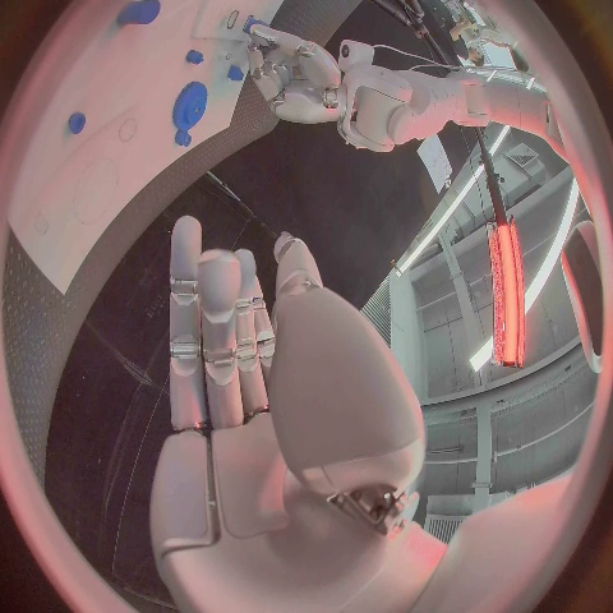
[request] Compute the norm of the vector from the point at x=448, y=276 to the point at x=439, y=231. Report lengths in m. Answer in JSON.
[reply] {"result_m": 0.62}
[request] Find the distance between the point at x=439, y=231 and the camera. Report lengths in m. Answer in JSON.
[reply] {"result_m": 2.15}
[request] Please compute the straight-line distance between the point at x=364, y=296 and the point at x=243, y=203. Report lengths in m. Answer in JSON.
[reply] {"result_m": 1.02}
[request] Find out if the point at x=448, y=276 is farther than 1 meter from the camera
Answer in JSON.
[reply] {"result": true}
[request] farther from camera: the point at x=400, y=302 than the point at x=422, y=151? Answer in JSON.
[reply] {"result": true}
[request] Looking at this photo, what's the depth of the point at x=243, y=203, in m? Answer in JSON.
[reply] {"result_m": 0.96}
